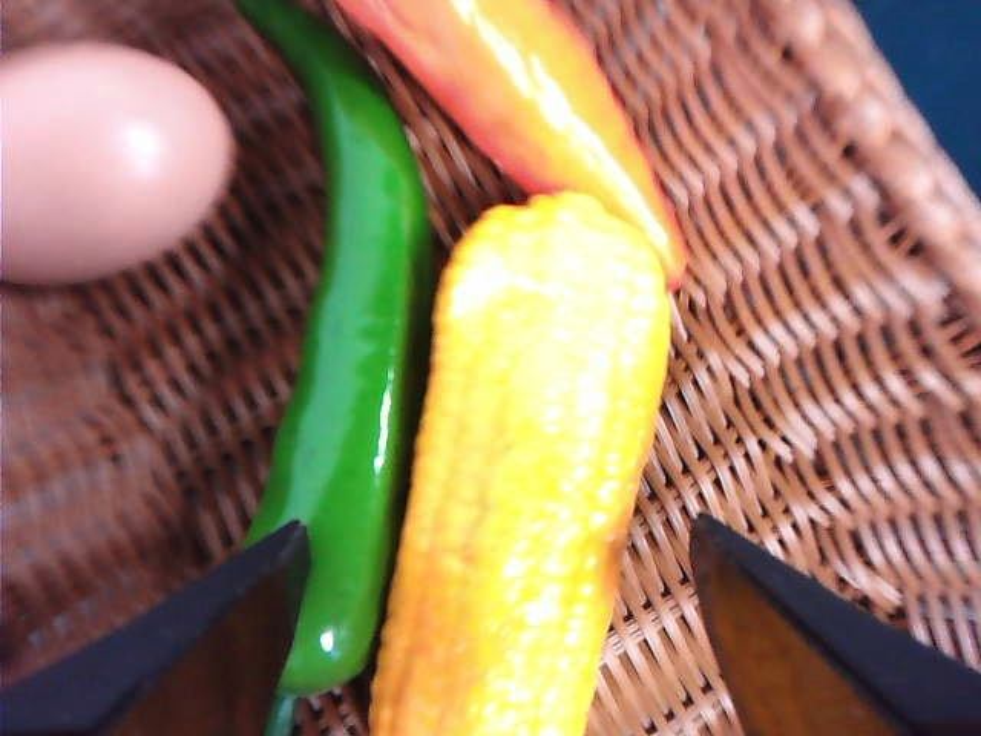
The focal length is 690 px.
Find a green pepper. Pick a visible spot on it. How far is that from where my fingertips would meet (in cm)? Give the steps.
Where the fingertips would meet: at (507, 536), depth ~ 12.3 cm
Green pepper: at (360, 384), depth ~ 13.9 cm
Forward = object depth - fingertip depth = 13.9 - 12.3 = 1.6 cm
Right of the fingertips ~ -2.9 cm
Down from the fingertips ~ -2.7 cm
Straight-line distance = sqrt(forward**2 + right**2 + down**2) = sqrt(1.6**2 + (-2.9)**2 + (-2.7)**2) = 4.3 cm
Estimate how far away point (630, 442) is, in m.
0.131
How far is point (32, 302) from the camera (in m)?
0.158
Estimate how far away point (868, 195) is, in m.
0.138
